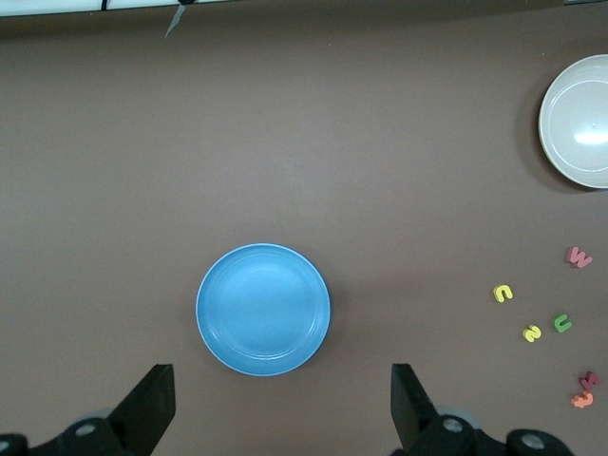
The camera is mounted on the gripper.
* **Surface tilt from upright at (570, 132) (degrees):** 89°
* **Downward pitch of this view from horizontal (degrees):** 89°
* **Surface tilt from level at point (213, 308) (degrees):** 23°
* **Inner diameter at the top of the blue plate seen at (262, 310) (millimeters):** 187 mm
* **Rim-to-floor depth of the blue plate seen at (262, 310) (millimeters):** 16 mm
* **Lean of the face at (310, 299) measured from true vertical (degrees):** 84°
